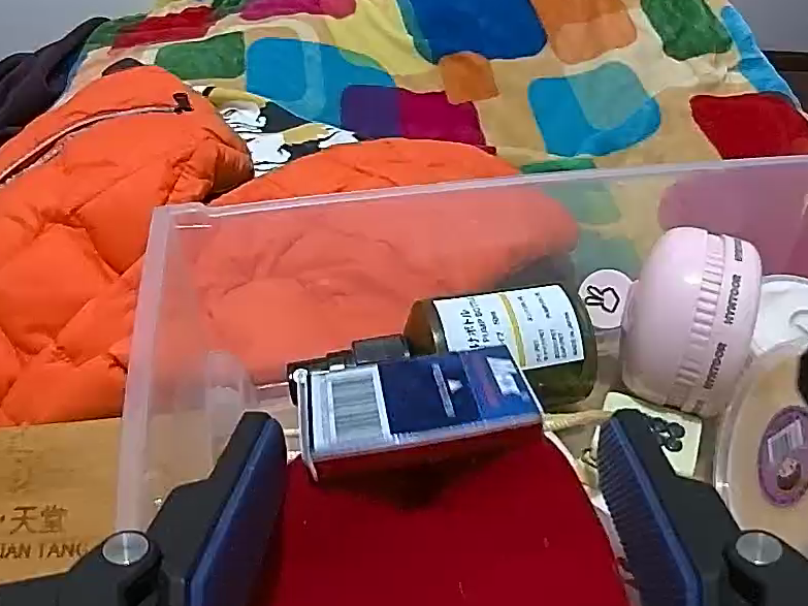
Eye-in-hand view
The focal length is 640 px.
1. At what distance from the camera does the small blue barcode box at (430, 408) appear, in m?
0.120
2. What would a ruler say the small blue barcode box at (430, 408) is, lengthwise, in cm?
4.5
